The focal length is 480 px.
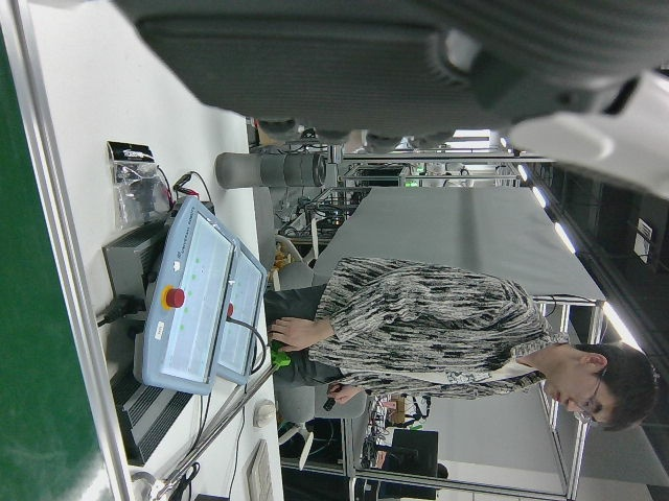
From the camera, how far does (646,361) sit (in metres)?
1.206

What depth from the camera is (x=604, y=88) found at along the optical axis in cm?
7.7

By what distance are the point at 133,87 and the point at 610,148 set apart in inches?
31.64

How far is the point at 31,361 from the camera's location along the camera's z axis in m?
0.270

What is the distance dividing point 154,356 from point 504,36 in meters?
0.700

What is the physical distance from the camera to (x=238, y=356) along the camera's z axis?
1.018 m

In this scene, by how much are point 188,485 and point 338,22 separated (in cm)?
105.2

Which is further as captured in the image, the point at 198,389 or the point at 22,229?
the point at 198,389

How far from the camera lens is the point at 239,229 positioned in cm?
117.3

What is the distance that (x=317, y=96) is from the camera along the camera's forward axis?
0.312 ft

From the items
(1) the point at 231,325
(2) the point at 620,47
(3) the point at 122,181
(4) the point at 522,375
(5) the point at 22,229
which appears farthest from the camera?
(4) the point at 522,375

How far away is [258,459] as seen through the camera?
1.306 meters

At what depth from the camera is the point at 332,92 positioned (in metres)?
0.093

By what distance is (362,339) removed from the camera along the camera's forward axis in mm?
1386

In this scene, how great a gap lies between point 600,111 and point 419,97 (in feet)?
0.107

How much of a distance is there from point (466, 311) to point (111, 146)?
0.990m

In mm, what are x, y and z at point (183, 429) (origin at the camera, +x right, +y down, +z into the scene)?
(-293, 348, 927)

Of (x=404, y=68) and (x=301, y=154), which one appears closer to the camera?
(x=404, y=68)

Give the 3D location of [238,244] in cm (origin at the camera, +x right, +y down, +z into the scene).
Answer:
(-19.7, -0.7, 97.8)

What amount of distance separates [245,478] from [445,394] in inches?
24.05

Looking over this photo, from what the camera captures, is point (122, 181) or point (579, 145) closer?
point (579, 145)

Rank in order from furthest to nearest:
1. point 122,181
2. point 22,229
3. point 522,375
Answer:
point 522,375 > point 122,181 > point 22,229

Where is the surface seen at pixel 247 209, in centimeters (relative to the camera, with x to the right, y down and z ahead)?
(-22.5, -9.9, 122.4)
